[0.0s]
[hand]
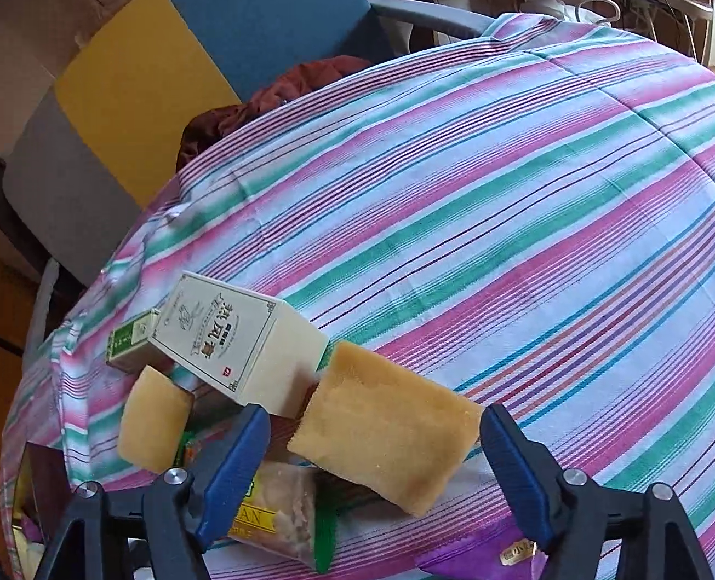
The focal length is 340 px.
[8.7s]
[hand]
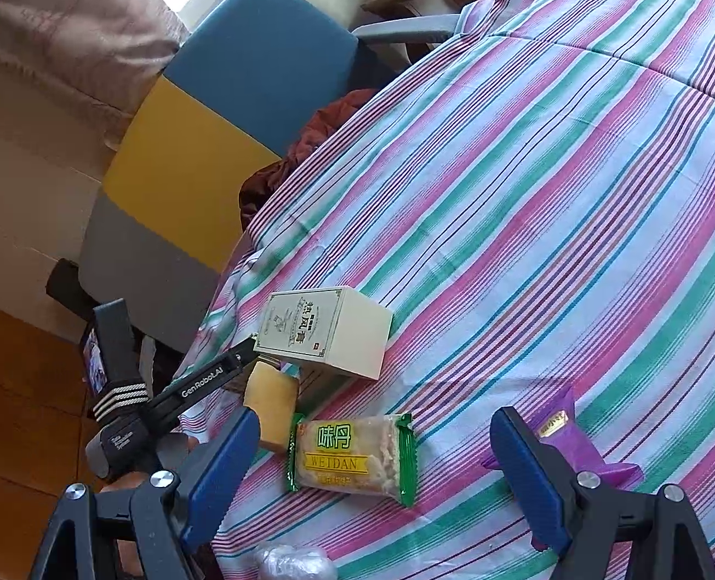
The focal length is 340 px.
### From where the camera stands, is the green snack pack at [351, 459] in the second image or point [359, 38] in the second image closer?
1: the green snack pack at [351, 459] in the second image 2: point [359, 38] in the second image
1

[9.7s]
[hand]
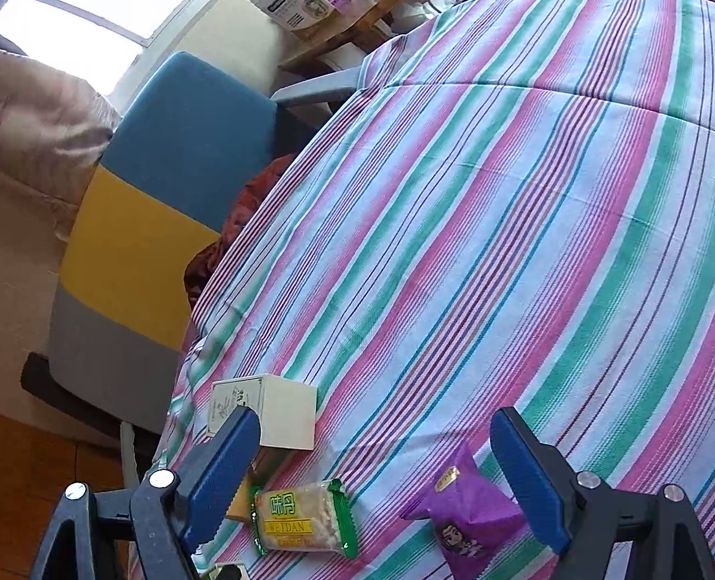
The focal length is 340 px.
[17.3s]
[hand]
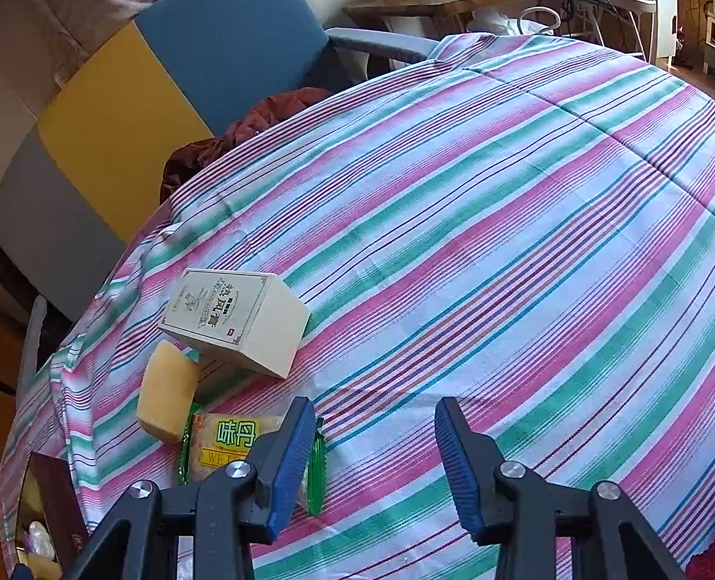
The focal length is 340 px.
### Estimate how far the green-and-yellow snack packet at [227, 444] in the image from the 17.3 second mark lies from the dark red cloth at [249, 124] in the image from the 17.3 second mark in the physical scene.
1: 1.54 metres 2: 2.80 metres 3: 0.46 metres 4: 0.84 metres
3

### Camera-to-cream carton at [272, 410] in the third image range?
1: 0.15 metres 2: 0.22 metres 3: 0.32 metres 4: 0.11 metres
2

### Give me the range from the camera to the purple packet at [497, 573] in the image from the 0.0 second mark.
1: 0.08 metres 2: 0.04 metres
1

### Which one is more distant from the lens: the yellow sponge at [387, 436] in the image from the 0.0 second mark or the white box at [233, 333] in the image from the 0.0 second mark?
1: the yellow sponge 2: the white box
2

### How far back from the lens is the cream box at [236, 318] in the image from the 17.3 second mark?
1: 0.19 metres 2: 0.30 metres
1

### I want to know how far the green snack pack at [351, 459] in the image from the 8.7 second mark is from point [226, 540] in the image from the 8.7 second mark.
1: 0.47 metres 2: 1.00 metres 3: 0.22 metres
3

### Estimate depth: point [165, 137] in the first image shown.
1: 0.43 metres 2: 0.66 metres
2

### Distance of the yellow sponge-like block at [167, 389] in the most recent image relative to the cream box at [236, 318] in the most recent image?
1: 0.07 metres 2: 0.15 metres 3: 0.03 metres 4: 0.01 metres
1

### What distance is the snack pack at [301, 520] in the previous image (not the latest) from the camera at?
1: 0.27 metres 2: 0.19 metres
2

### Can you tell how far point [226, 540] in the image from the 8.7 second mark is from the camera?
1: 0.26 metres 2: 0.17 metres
1

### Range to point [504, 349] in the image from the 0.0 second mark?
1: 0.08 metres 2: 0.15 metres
2

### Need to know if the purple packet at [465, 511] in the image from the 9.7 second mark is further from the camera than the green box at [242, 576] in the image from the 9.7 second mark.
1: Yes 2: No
2

